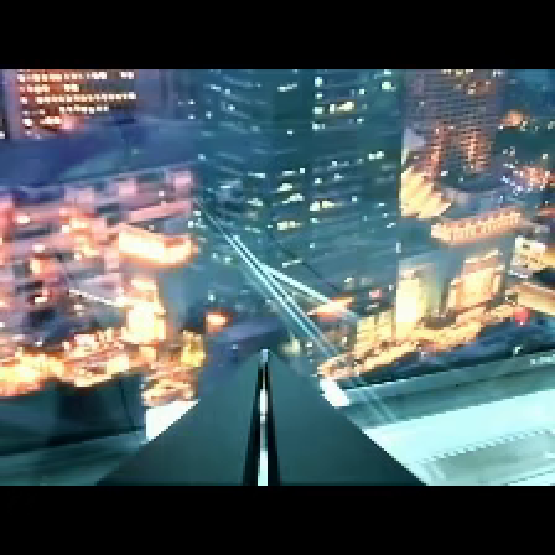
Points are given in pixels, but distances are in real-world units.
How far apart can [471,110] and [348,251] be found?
0.110m

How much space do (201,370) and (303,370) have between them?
70 millimetres

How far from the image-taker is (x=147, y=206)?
311 millimetres

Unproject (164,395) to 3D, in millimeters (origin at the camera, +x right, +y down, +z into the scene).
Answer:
(-57, 66, 365)

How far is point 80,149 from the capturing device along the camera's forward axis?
0.287 metres

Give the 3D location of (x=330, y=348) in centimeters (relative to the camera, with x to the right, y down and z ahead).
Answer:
(4.8, 4.0, 39.2)

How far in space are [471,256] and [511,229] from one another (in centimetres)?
3.3

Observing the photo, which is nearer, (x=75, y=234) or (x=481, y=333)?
(x=75, y=234)

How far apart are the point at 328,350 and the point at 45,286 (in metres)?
0.182

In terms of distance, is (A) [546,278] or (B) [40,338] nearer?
(B) [40,338]

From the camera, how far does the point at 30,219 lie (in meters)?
0.293

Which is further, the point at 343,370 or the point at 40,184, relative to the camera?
the point at 343,370

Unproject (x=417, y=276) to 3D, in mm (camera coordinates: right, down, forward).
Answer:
(104, -7, 391)

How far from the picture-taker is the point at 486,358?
1.464 feet

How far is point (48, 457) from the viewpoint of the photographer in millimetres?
353

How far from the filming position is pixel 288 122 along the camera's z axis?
1.040 feet

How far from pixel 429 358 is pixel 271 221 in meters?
0.170

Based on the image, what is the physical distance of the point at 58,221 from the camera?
29.8 cm

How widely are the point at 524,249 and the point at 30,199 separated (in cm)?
32.0

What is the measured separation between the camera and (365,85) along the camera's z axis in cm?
32.3

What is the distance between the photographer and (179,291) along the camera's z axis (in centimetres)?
33.8
